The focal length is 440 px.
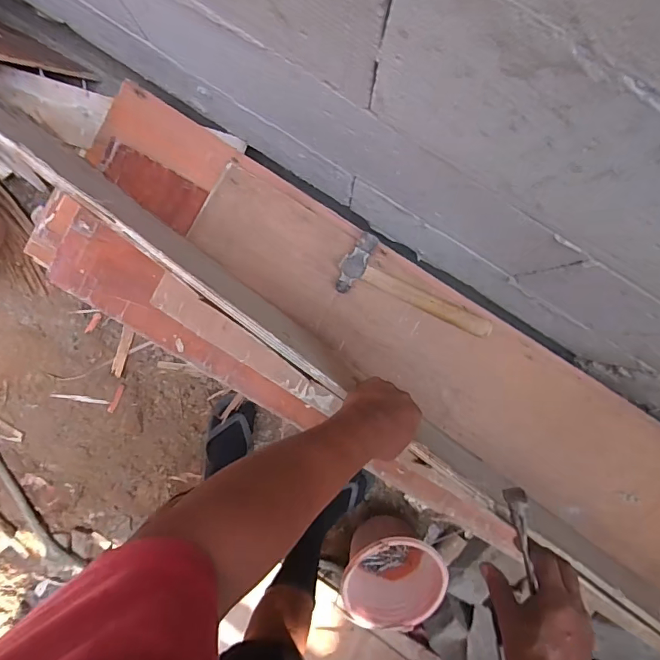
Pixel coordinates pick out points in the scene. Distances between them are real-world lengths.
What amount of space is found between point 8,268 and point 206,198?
0.635 m

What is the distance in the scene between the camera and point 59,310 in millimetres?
1110

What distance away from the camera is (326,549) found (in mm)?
1156

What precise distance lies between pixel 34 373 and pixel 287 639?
89.3 centimetres

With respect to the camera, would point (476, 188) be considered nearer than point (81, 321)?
Yes

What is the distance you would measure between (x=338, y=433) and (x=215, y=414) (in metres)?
0.778

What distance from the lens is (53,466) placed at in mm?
1204

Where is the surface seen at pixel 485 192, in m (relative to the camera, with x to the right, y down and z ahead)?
(0.153, -0.136, 0.434)

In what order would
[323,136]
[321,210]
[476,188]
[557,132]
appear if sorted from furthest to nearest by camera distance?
[321,210] > [323,136] > [476,188] > [557,132]

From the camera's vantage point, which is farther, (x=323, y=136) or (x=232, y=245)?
(x=232, y=245)

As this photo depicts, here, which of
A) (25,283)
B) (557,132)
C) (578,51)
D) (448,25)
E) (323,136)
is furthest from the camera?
(25,283)

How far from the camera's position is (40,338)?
1121mm

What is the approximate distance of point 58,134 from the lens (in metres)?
0.844

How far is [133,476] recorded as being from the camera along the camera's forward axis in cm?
117.4

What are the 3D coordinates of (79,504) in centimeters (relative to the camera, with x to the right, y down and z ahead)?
(-69.2, 48.2, 121.4)

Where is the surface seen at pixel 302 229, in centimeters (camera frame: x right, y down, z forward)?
(-5.0, -18.4, 80.2)

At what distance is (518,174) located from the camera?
14.51 inches

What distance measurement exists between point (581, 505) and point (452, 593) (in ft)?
1.744

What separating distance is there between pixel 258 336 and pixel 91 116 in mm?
672

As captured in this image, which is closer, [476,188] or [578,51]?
[578,51]

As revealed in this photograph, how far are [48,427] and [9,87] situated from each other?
2.643 ft

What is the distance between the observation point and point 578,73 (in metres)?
0.235

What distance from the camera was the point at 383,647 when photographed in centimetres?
116.0
